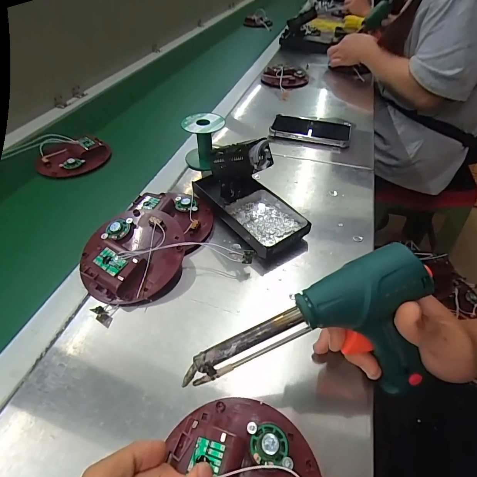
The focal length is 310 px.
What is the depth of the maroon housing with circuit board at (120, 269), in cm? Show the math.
Edges: (80, 258), (183, 258)
True size: about 12.0 cm
Size in the image = 183 - 80 = 103 px
Depth = focal length * true size / size in the image = 310 * 12.0 / 103 = 36.1 cm
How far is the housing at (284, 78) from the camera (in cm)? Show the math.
Edges: (262, 73), (308, 81)
True size: about 12.1 cm
Size in the image = sqrt((308 - 262)^2 + (81 - 73)^2) = 47 px
Depth = focal length * true size / size in the image = 310 * 12.1 / 47 = 79.8 cm
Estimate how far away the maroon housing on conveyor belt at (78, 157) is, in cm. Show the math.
Edges: (35, 168), (111, 148)
True size: about 13.3 cm
Size in the image = sqrt((111 - 35)^2 + (168 - 148)^2) = 79 px
Depth = focal length * true size / size in the image = 310 * 13.3 / 79 = 52.2 cm
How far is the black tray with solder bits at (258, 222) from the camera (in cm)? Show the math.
Edges: (209, 175), (286, 249)
True size: about 14.4 cm
Size in the image = sqrt((286 - 209)^2 + (249 - 175)^2) = 107 px
Depth = focal length * true size / size in the image = 310 * 14.4 / 107 = 41.7 cm
